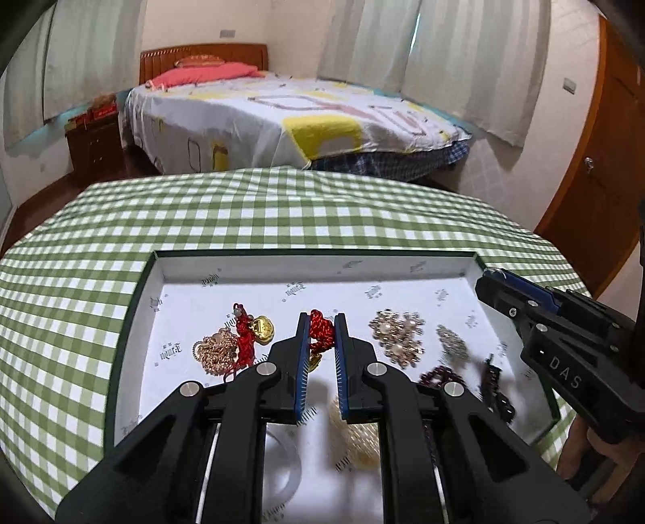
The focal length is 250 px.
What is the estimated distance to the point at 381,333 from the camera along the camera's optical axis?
192 millimetres

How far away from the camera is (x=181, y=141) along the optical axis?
26.51 inches

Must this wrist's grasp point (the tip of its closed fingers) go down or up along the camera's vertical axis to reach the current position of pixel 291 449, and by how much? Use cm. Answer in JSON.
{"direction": "down", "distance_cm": 7.9}

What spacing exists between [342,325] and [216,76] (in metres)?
2.036

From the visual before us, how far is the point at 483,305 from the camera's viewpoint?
0.740 ft

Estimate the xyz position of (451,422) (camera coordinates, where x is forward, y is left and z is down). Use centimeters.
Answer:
(5.0, -3.5, 4.5)

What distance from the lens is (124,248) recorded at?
21.5 cm

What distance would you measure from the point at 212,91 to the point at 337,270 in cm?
99.4

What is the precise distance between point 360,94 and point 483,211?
109.3 cm

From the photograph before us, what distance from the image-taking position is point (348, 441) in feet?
0.398

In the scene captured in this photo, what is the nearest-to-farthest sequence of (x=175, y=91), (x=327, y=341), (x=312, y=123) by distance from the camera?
(x=327, y=341), (x=312, y=123), (x=175, y=91)

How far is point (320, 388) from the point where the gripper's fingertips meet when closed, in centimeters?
5.9

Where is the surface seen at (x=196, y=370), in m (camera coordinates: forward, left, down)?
(0.147, 0.089, 0.078)

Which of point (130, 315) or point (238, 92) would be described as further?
point (238, 92)

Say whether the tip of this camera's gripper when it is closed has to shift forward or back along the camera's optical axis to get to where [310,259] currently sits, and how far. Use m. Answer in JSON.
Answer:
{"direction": "forward", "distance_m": 0.079}

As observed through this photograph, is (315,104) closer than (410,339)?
No

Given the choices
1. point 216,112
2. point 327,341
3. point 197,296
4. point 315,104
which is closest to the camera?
point 327,341

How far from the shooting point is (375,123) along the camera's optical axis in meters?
0.574

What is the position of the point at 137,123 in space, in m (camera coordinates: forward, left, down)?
(1.078, 1.185, -0.873)

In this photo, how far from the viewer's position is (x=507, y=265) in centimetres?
30.2

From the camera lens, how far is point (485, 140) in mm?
1192

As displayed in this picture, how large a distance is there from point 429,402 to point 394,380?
14 millimetres

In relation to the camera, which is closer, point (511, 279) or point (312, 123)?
point (511, 279)

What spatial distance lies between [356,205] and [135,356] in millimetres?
285

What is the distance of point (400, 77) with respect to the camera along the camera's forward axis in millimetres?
1319

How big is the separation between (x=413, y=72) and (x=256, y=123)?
1.465 meters

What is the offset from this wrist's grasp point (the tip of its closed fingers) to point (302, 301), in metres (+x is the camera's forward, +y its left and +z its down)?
(0.076, 0.016, 0.000)
